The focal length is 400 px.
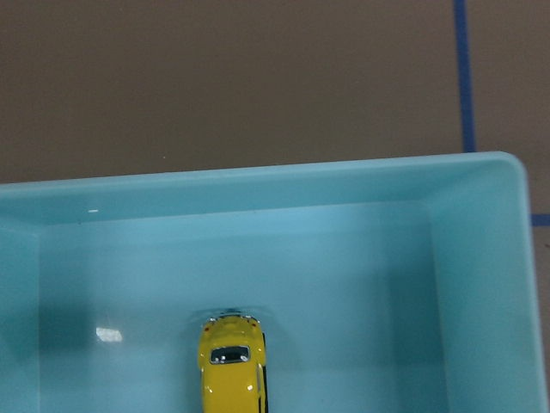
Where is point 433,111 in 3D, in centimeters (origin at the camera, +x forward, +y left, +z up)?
(31.7, -12.7, 7.5)

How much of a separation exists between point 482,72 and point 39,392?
42.3 centimetres

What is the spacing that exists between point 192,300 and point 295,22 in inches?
9.35

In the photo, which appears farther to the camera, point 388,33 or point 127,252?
point 388,33

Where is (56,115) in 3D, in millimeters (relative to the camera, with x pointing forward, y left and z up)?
(319, 176, 72)

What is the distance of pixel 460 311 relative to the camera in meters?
0.278

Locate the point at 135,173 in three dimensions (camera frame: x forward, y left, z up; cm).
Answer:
(31.2, 11.0, 2.5)

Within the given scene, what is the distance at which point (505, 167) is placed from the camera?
216 mm

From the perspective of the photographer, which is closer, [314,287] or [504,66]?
[314,287]

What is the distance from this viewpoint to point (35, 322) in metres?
0.296

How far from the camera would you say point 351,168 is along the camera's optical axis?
0.686 feet

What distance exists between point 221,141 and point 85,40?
0.142 m

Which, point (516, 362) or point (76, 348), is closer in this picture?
point (516, 362)

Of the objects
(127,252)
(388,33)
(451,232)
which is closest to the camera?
(451,232)

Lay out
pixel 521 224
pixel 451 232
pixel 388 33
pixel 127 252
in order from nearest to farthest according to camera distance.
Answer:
pixel 521 224, pixel 451 232, pixel 127 252, pixel 388 33

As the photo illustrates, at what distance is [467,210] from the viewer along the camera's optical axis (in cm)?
26.1

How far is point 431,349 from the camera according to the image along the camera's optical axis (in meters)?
0.295

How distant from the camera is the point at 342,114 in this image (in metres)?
0.317

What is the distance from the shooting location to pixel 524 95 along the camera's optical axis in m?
0.319

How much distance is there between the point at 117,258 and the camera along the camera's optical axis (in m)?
0.304

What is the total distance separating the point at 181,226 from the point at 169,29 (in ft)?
0.534

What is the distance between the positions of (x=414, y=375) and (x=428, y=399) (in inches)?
0.77

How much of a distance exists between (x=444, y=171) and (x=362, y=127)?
10.0 cm
